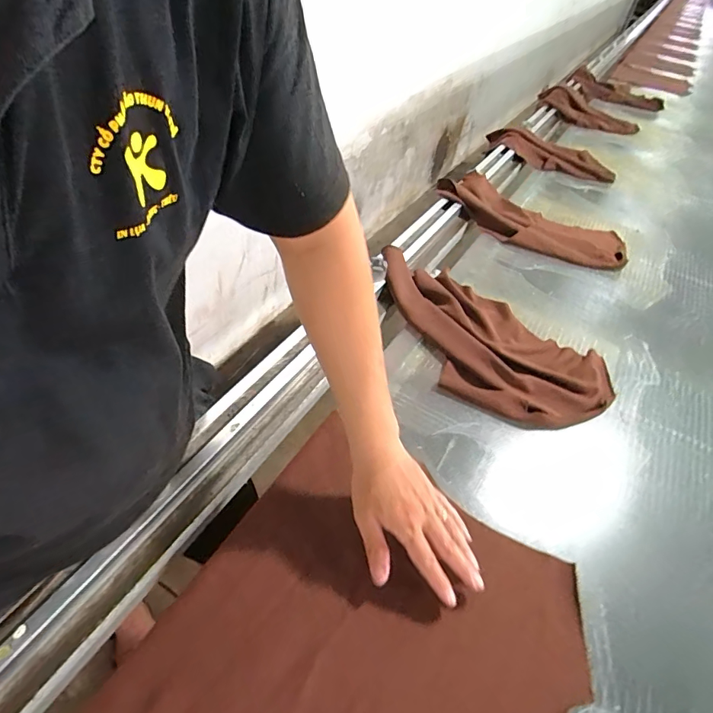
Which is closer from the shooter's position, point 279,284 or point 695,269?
point 695,269

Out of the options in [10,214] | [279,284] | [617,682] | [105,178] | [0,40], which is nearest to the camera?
[0,40]

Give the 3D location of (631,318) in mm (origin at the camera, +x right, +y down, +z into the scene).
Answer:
(518, -71, 852)

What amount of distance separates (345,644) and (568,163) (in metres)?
1.336

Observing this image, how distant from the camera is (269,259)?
1.546 meters

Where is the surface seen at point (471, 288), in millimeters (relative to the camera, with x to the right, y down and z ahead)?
(220, -131, 867)

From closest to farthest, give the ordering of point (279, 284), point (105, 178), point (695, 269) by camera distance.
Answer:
1. point (105, 178)
2. point (695, 269)
3. point (279, 284)

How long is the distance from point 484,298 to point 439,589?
1.797 feet

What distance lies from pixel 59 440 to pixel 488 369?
563 millimetres

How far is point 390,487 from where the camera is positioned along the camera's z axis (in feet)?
1.540

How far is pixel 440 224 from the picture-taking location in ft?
3.552

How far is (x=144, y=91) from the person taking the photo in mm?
219

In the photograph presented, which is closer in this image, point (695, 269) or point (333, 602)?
point (333, 602)

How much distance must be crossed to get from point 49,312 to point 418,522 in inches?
14.87

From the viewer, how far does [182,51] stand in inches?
9.10

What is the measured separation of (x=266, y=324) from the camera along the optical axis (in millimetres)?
1728

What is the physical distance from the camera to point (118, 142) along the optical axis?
0.211 meters

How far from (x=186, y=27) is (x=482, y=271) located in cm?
80.9

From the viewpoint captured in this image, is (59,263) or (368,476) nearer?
(59,263)

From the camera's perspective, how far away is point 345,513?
1.744ft

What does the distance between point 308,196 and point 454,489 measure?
15.59 inches

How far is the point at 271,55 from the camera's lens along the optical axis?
28.1 cm

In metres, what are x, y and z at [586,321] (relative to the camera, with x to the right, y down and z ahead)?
(0.427, -0.066, 0.838)
